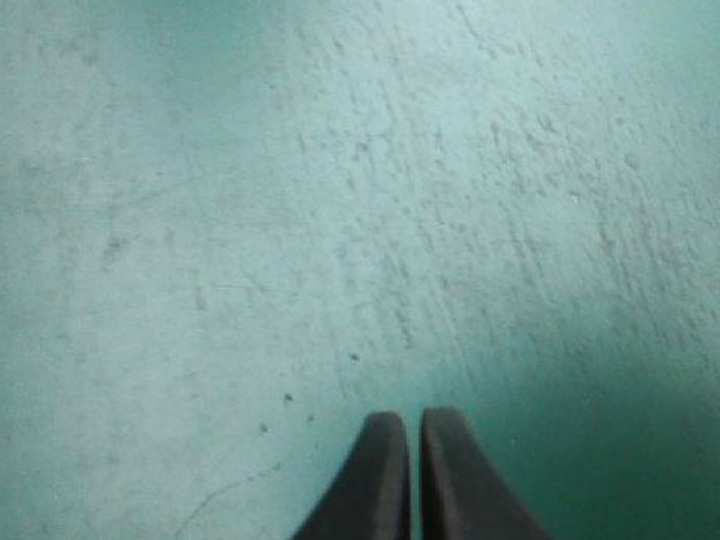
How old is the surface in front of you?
I can't tell from the photo.
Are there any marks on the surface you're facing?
Yes, it has marks on it.
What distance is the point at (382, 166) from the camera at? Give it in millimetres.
331 millimetres.
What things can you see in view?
I can see a scuffed teal-green surface and the two dark fingers of my gripper.
